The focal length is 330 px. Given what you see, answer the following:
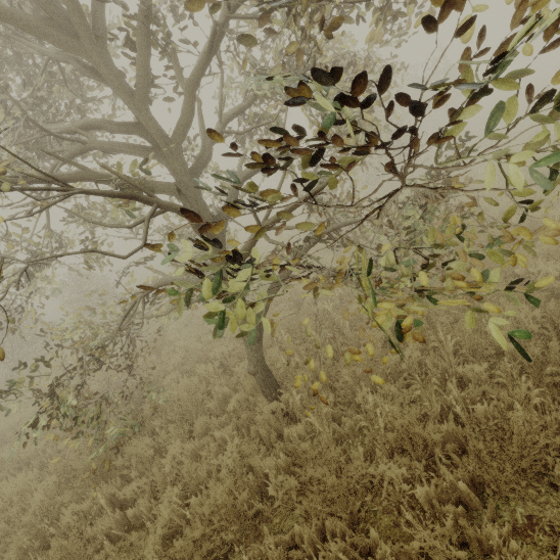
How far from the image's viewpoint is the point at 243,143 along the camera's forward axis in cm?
603

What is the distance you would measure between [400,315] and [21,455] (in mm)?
8456

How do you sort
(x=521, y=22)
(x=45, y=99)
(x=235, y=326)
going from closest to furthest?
(x=521, y=22), (x=235, y=326), (x=45, y=99)

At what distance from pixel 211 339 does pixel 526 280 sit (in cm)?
787

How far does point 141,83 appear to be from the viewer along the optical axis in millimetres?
3715

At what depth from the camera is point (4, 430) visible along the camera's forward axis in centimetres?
828

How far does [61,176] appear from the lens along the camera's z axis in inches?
137

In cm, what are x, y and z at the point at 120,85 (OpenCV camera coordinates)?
(-191, -231, 381)

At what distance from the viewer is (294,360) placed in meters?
5.76

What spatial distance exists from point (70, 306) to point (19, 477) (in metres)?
12.0

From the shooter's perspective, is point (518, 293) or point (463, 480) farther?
point (518, 293)

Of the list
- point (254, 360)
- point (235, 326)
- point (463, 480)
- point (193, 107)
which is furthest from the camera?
point (254, 360)

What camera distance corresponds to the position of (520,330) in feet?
5.63

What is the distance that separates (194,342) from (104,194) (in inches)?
265

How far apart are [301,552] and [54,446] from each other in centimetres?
619

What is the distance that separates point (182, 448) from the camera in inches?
209

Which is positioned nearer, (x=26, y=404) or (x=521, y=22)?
(x=521, y=22)

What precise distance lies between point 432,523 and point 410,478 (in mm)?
401

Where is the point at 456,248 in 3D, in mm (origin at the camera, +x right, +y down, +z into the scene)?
(4013, -715, 7581)

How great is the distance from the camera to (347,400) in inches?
197

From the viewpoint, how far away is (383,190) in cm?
1544

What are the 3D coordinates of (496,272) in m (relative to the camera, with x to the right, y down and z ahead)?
(1.17, -0.04, 1.82)
